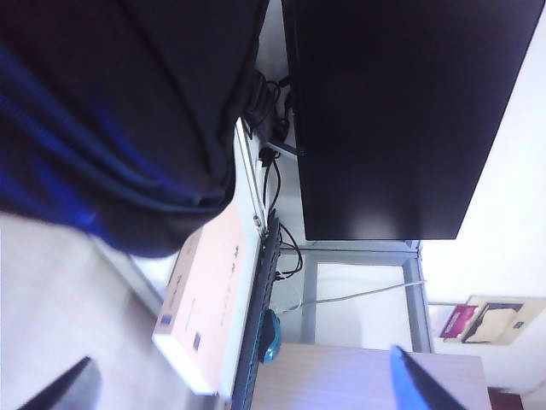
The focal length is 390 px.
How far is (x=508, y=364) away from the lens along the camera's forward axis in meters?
1.593

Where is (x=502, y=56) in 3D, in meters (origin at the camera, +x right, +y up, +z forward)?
(0.297, 0.199, 0.519)

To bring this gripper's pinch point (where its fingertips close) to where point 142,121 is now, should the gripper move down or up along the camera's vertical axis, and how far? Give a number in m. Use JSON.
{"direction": "up", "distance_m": 0.072}

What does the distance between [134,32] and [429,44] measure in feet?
1.558

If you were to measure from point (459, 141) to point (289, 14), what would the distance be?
0.336 metres

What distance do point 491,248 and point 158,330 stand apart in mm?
953

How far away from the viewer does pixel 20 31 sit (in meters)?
0.111

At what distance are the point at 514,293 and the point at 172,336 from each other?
1.177 metres

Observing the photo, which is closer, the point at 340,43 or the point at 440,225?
the point at 340,43

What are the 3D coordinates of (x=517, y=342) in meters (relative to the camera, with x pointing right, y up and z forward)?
(0.874, -0.501, 1.433)

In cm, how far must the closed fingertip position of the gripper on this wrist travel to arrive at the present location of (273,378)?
71.4

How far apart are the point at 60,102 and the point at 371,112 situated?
531mm

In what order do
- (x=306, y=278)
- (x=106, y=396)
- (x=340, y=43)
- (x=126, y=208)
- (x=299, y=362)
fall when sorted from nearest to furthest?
(x=126, y=208), (x=106, y=396), (x=340, y=43), (x=299, y=362), (x=306, y=278)

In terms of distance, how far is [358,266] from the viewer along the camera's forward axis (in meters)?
1.028

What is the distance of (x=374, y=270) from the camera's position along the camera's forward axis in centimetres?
101.9

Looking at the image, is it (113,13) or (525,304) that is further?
(525,304)

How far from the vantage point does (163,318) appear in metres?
0.332

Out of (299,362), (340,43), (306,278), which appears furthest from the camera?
(306,278)

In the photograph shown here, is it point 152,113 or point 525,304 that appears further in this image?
point 525,304

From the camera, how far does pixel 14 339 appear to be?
25.3 centimetres

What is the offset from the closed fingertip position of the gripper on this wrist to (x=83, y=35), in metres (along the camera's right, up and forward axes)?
(-0.056, 0.094, 0.033)

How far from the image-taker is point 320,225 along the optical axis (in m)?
0.808

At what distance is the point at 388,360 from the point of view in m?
0.764

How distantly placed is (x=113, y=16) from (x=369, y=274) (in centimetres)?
95.4

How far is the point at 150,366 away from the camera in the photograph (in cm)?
44.0

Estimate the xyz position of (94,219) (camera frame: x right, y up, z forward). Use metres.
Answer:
(-0.084, -0.006, 0.176)

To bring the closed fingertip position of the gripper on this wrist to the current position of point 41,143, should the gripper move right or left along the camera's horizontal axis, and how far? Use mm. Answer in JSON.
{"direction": "left", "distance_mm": 77}
